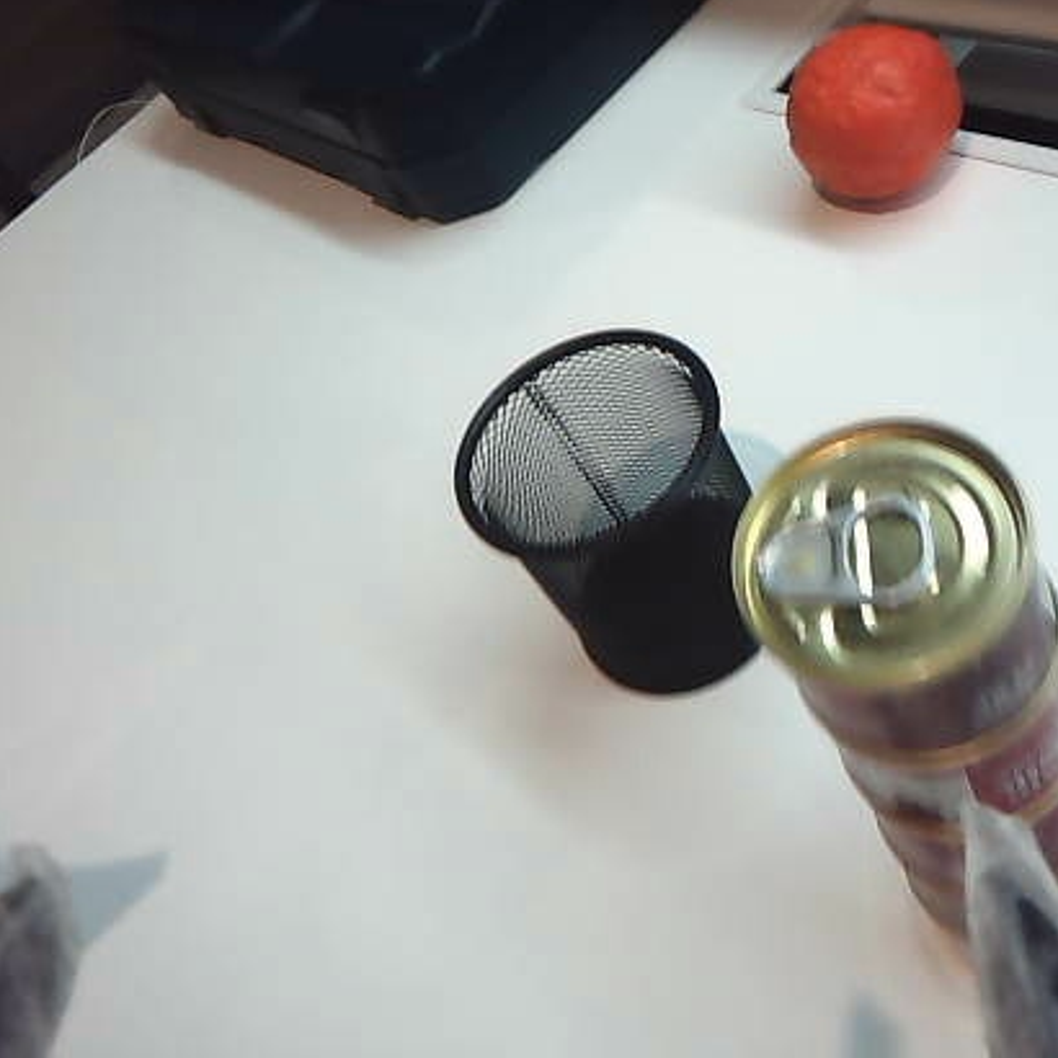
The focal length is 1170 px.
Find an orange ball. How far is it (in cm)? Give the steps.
Location: (876, 114)
Edge pixels: (785, 116), (963, 116)
Apparent span = 963 − 785 = 178 px
Real span ≈ 7.5 cm
Depth = focal length × real span ÷ apparent span = 1170 × 7.5 ÷ 178 = 49.3 cm
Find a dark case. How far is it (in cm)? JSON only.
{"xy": [429, 3], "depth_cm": 62.6}
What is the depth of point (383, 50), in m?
0.61
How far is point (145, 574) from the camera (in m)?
0.57
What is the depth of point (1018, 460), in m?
0.42
